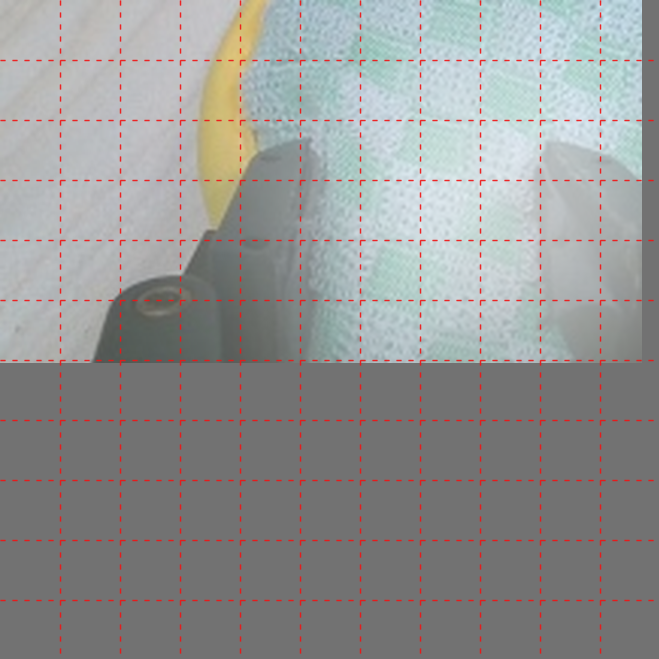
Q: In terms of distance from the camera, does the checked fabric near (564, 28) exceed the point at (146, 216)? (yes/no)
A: no
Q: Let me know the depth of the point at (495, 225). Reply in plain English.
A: The point at (495, 225) sits 3.4 inches from the camera.
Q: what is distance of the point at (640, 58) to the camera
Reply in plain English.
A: The depth at the point at (640, 58) is 3.6 inches.
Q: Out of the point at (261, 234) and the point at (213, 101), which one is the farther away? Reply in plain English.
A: Between the point at (261, 234) and the point at (213, 101), the object deeper in the scene is the point at (213, 101).
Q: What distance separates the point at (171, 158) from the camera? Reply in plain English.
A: Along the camera's viewing axis, the point at (171, 158) is 5.2 inches out.
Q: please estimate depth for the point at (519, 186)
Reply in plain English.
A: The depth of the point at (519, 186) is 3.4 inches.
